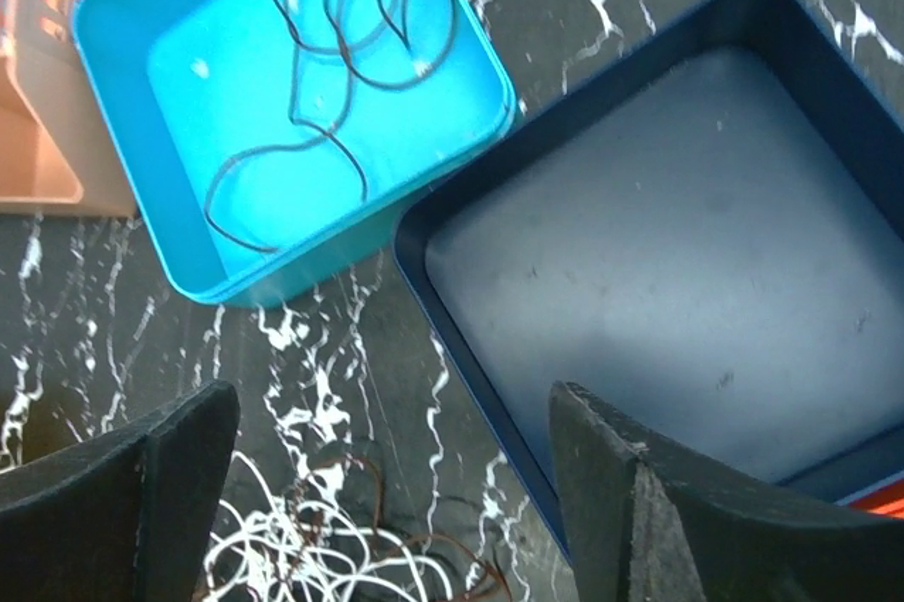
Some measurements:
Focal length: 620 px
1. Does the dark blue tray at 704,251 lie on the left-hand or right-hand side of the gripper? Return JSON.
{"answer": "right"}
2. For the next grasp on the light blue tray at 183,38, shift left or shift right? Return JSON.
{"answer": "left"}
3. Forward distance along the gripper's axis, fingertips to the dark blue tray at 704,251? Answer in cm. Return JSON.
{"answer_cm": 12.0}
4. How much does the wrist need to advance for the fingertips to be even with the light blue tray at 183,38? Answer in cm. Return JSON.
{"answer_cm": 28.4}
